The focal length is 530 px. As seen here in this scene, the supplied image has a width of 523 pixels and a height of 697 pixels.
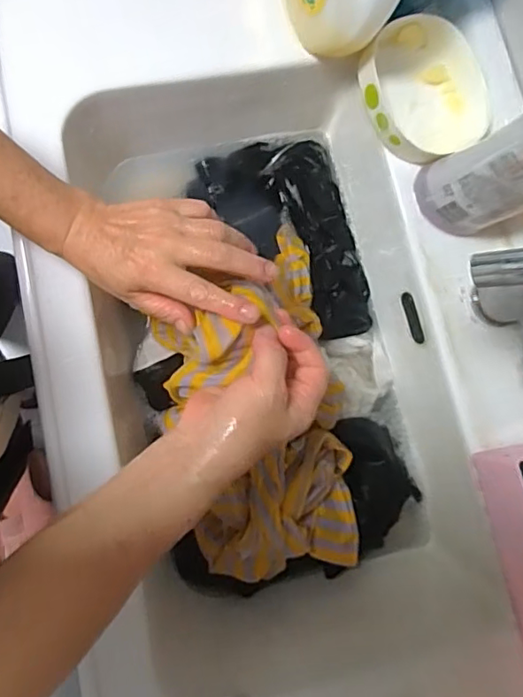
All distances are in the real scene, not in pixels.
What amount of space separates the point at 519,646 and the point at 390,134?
455 millimetres

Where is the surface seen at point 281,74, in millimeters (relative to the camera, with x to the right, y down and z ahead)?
(18, -281, 513)

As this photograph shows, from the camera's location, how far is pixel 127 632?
55.9 centimetres

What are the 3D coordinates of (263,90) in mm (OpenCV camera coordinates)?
(-1, -272, 526)

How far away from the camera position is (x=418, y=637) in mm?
544

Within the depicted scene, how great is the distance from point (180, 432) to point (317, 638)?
0.920 ft

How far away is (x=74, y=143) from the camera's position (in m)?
0.483

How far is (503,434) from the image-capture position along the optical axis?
56.6 centimetres

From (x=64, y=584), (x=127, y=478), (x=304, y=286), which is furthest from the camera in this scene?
(x=304, y=286)

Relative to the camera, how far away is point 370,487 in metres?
0.586

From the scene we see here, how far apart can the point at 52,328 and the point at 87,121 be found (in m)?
0.206

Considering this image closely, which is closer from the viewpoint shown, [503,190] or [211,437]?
[211,437]

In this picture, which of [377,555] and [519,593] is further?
[377,555]

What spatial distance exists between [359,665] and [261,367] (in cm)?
29.7

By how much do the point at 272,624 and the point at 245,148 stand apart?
1.581 ft

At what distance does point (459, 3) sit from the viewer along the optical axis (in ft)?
1.745

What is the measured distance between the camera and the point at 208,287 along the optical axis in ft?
1.202

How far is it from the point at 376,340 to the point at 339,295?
64 mm

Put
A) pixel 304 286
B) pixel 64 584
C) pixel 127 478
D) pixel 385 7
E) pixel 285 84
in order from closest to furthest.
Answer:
pixel 64 584, pixel 127 478, pixel 385 7, pixel 285 84, pixel 304 286

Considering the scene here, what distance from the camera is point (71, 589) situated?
1.046ft

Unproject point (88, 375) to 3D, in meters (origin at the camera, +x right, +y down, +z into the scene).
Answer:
(-0.154, 0.019, 0.450)

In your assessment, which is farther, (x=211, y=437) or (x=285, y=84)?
(x=285, y=84)

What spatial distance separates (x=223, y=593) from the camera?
57.9 cm
